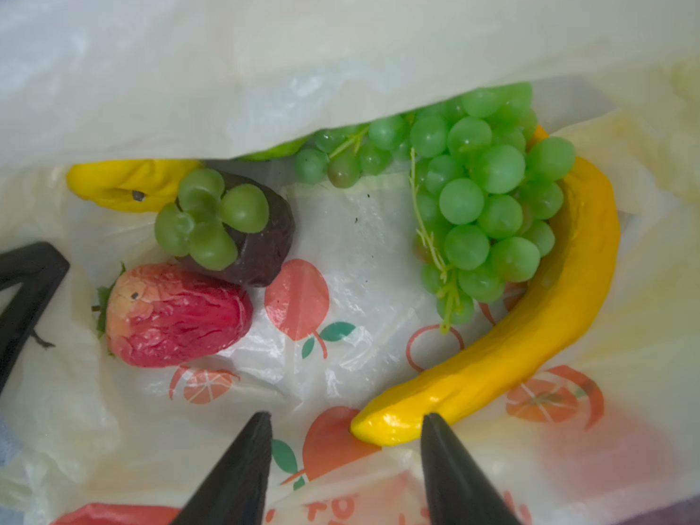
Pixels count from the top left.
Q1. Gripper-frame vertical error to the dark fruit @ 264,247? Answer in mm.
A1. Up: 23 mm.

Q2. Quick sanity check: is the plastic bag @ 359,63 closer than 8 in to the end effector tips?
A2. Yes.

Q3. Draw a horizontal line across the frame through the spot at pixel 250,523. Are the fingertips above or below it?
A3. Above.

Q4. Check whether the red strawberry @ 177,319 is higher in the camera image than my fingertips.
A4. Yes.

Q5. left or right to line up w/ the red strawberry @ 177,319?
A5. Left.

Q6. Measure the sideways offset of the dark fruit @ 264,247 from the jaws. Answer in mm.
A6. Left: 41 mm.

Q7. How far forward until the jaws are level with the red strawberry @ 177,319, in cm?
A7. About 6.0 cm.

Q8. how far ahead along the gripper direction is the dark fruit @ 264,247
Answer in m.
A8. About 0.071 m.

